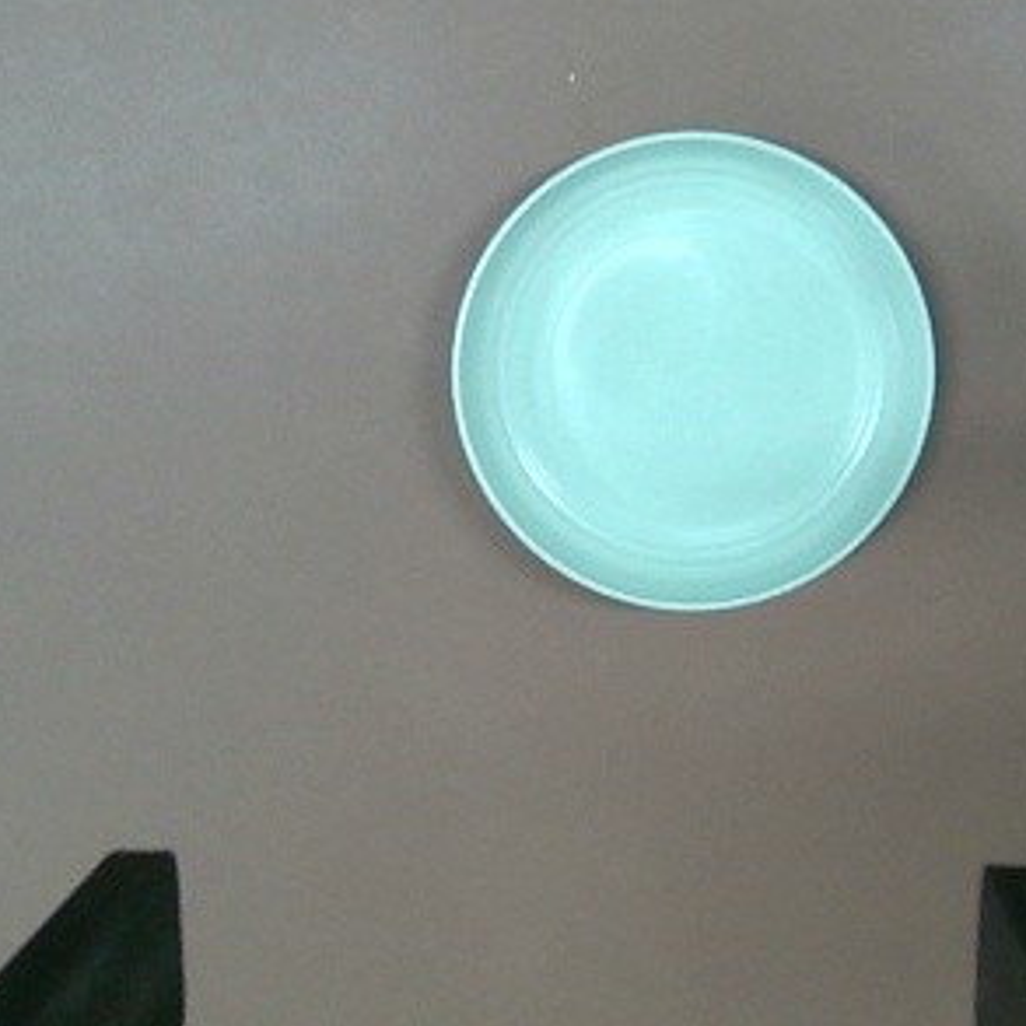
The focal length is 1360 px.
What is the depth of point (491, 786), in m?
0.576
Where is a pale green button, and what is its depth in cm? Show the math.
Position in the image: (698, 341)
Endpoints: (453, 371), (933, 371)
Size in pixels = 933 - 453 = 480 px
Real size ≈ 18.8 cm
Depth = focal length · real size / size in pixels = 1360 · 18.8 / 480 = 53.3 cm
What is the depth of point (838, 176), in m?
0.527
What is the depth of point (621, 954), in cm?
58.7
